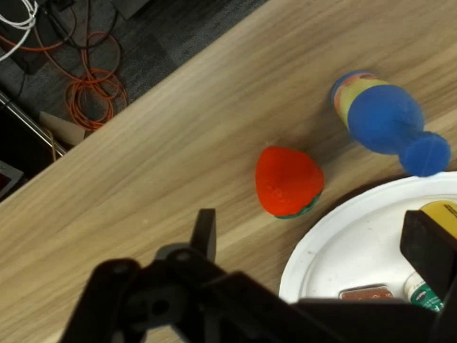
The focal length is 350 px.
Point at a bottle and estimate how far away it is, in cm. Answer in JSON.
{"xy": [377, 107], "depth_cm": 15.9}
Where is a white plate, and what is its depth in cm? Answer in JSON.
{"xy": [347, 256], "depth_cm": 27.8}
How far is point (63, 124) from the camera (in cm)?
138.7
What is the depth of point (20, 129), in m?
1.308
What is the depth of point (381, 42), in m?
0.214
